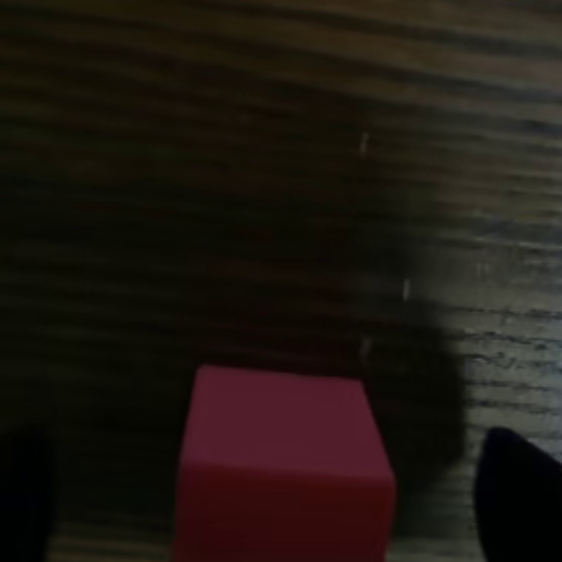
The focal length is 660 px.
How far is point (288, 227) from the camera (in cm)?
9.8
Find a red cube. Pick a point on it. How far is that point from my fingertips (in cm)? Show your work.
Where the fingertips would meet: at (260, 468), depth ≈ 9.6 cm
Red cube: at (284, 473), depth ≈ 7.6 cm
Ahead = object depth - fingertip depth = 7.6 - 9.6 = -2.0 cm
Right of the fingertips ≈ 0.3 cm
Down from the fingertips ≈ -0.7 cm
Distance = √(ahead² + right² + down²) = √((-2.0)² + 0.3² + (-0.7)²) = 2.1 cm
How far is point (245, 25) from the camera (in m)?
0.09
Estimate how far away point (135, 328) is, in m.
0.10
